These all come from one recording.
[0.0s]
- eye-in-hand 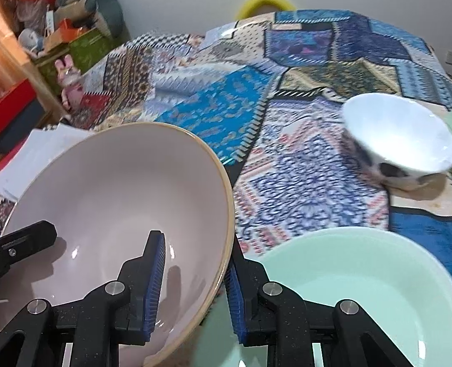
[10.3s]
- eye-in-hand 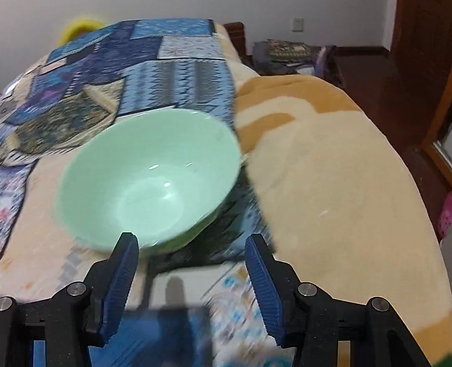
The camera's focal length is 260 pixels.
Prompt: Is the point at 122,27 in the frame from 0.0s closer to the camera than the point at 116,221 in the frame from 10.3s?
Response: no

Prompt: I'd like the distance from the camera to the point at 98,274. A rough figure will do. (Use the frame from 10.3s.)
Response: around 8 cm

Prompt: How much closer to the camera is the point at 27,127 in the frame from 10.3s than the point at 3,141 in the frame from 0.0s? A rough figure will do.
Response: 32 cm

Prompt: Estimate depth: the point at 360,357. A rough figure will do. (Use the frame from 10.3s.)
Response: around 6 cm

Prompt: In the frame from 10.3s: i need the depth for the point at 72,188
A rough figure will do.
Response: around 19 cm

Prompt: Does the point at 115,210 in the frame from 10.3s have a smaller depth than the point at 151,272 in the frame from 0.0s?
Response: no

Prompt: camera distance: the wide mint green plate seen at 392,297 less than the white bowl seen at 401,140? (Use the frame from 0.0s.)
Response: yes

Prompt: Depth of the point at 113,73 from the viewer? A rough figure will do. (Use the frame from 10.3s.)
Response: around 42 cm

